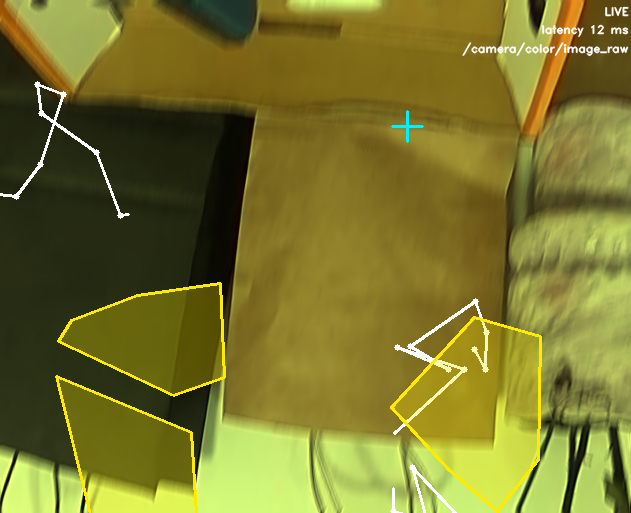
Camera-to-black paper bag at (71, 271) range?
18.3 inches
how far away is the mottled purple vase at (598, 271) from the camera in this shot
16.2 inches
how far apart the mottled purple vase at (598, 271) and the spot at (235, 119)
11.3 inches
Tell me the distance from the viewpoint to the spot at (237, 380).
19.5 inches
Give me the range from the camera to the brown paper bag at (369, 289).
19.2 inches
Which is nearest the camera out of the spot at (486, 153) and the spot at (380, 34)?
the spot at (380, 34)
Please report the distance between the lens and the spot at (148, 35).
18.3 inches
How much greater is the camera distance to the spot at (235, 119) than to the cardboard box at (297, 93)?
2.7 inches
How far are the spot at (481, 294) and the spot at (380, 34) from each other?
8.2 inches
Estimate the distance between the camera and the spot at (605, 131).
17.8 inches
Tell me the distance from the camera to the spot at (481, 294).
19.5 inches
